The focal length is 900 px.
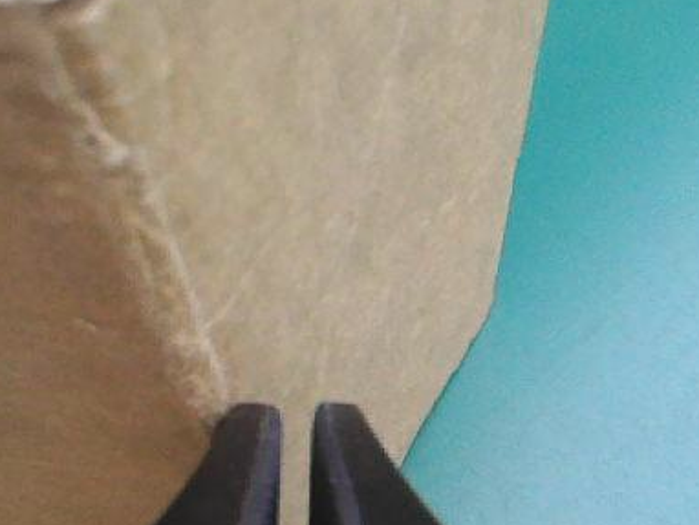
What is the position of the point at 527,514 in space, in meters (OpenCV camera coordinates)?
(0.044, 0.062, 0.232)

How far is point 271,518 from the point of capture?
0.325 ft

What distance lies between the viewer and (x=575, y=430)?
0.240 meters

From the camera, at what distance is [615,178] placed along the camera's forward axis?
0.270 meters

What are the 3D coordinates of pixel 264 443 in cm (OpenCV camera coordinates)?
(-1.0, 2.1, 10.5)

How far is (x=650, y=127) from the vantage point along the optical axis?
0.276 metres

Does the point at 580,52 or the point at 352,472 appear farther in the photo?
the point at 580,52

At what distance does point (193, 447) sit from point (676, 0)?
0.795 ft

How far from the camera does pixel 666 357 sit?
0.246m

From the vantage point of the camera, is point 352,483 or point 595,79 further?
point 595,79

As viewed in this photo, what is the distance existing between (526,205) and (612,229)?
0.96 inches

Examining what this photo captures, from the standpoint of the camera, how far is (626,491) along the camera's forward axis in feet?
0.762

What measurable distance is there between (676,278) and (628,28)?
0.087m

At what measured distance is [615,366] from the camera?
0.808 ft

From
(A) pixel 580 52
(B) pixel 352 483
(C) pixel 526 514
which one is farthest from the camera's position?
(A) pixel 580 52

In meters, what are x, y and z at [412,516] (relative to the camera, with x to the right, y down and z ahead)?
(0.006, 0.025, 0.092)

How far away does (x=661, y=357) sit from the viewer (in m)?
0.246

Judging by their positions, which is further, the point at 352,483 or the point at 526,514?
the point at 526,514

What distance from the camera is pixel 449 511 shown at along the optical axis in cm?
23.3

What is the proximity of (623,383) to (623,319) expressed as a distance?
0.018m

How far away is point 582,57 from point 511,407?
0.382ft

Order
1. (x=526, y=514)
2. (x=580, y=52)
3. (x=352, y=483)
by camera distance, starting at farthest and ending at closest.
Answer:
1. (x=580, y=52)
2. (x=526, y=514)
3. (x=352, y=483)
